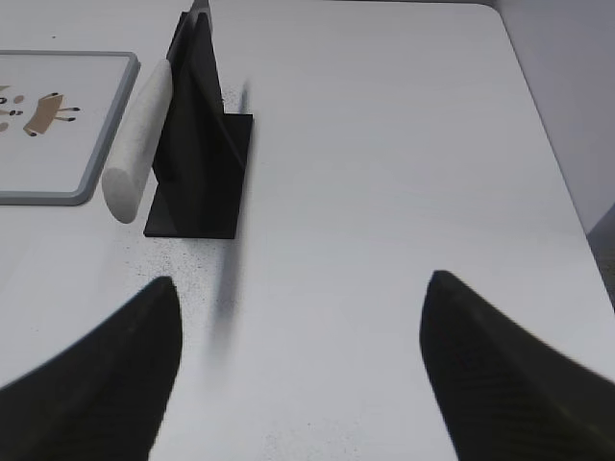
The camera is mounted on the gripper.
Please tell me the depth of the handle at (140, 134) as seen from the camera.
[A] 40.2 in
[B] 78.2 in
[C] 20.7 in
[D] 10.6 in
[D] 10.6 in
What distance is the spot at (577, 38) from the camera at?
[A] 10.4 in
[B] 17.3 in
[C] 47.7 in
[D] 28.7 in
[B] 17.3 in
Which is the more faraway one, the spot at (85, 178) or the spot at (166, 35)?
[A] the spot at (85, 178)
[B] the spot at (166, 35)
[B] the spot at (166, 35)
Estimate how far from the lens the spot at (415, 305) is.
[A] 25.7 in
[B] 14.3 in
[B] 14.3 in
